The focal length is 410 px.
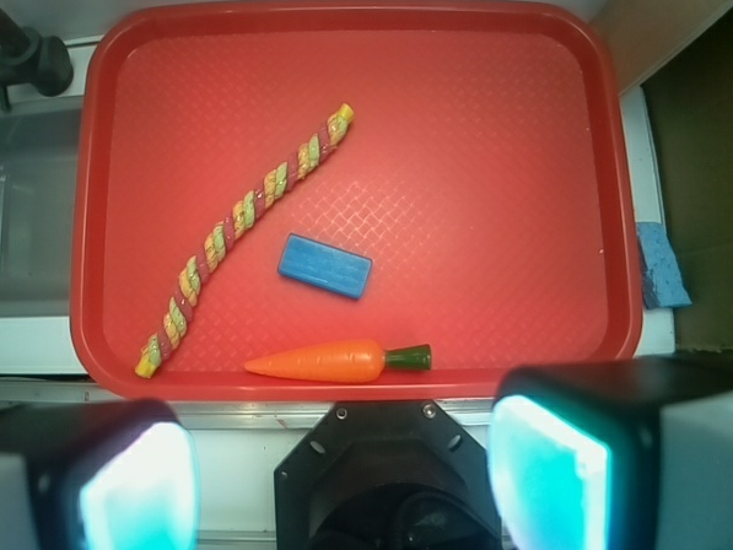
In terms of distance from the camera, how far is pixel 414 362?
0.890 ft

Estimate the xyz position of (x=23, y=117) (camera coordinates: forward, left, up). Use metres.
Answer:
(0.307, 0.288, 0.134)

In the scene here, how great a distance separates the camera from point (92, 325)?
0.903ft

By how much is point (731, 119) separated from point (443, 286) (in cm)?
22.5

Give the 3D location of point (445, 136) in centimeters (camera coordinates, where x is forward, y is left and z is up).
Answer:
(30.8, -5.9, 10.4)

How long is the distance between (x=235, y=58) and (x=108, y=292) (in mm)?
206

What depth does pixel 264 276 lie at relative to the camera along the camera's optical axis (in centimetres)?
29.0

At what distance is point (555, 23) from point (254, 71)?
239 mm

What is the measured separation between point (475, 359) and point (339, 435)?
0.109 m

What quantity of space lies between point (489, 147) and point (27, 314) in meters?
0.379

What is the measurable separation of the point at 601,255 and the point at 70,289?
0.402 metres

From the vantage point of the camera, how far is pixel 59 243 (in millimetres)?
296

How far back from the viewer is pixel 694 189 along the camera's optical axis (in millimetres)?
291

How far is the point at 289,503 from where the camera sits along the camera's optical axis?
0.843 feet

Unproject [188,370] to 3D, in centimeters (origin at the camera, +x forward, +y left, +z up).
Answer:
(28.1, 12.7, -6.8)

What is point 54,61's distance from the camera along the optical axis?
29.6 centimetres

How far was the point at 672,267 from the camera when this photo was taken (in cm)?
30.0

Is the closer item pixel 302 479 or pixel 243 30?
pixel 302 479

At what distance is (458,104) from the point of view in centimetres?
31.2
